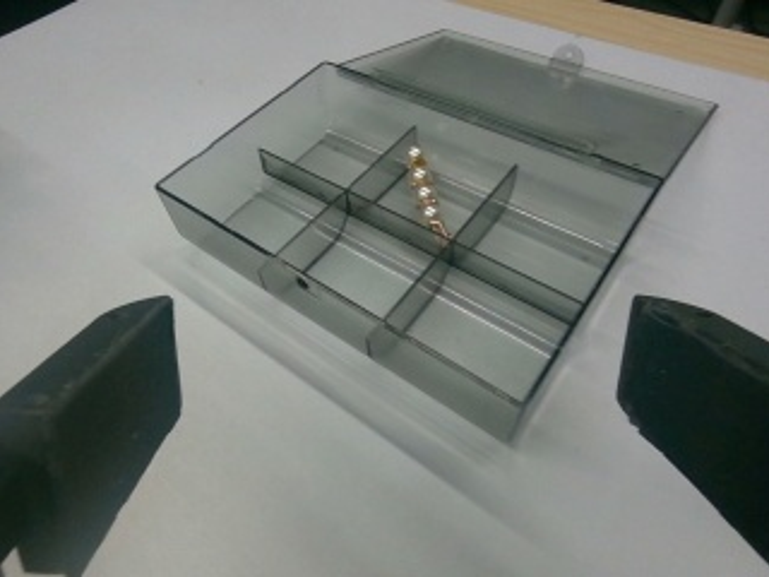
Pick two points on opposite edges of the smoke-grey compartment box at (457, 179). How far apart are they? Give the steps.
True size ≈ 18.4 cm
Edge pixels: (299, 81), (605, 271)
Apparent size = √((605 − 299)² + (271 − 81)²) = 360 px
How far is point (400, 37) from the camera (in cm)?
38.7
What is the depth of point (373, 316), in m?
0.185
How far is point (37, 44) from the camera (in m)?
0.437
